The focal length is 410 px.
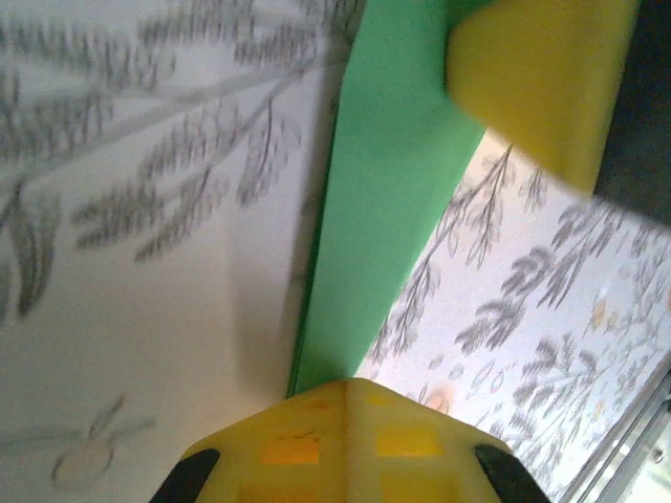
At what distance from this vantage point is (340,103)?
75 millimetres

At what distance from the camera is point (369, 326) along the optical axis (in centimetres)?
9.4

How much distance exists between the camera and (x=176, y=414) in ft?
0.239

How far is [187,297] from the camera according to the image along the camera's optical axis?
68 millimetres

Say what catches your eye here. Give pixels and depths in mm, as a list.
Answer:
- paper (389,188): 86 mm

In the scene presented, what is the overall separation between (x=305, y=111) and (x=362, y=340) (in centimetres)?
5.1

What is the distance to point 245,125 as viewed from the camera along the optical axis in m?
0.066

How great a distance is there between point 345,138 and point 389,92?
1.3cm

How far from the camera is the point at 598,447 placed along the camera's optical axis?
22.6 cm

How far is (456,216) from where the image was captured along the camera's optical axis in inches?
4.04

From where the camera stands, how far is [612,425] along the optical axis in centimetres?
23.0

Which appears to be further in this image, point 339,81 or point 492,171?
point 492,171

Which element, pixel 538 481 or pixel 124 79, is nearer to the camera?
pixel 124 79

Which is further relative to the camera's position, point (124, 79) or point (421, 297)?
point (421, 297)

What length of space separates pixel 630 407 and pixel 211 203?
0.922 feet

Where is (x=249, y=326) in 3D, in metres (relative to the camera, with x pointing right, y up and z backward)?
(-0.017, -0.014, -0.077)

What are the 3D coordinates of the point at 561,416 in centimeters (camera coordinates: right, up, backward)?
(9.9, -7.3, -18.0)

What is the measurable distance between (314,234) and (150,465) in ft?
0.169
